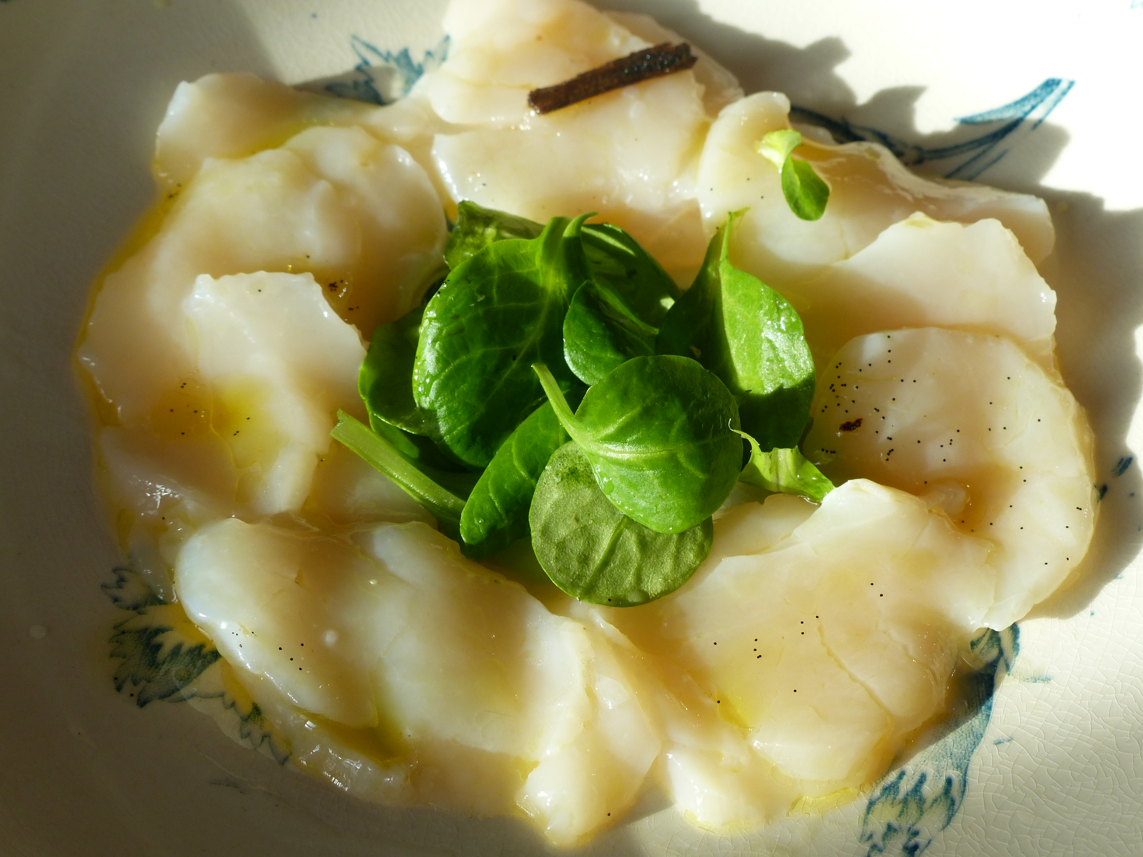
Input: Ignore everything else; how wide is the leaf cluster garnish (metres)? Tell me briefly.
Output: Best guess: 0.060 metres.
Input: distance from camera to the raw scallop at pixel (848, 202) (metres)? Tell me briefly.
Output: It's roughly 0.188 metres from the lens.
Input: The green leaf at pixel (497, 338) length (metres)? Tell me briefly.
Output: About 0.034 metres.
Input: The leaf cluster garnish is how far from the camera (metres)? Tell me briefly.
Output: Approximately 0.156 metres.
Input: How big is the brown vanilla bean stick along its longest side (metres)? Tell me briefly.
Output: It's about 0.027 metres long.
Input: I want to know how far the green leaf at pixel (497, 338) is from the camera. Use metres. Tell me briefly.
Output: 0.167 metres, roughly.
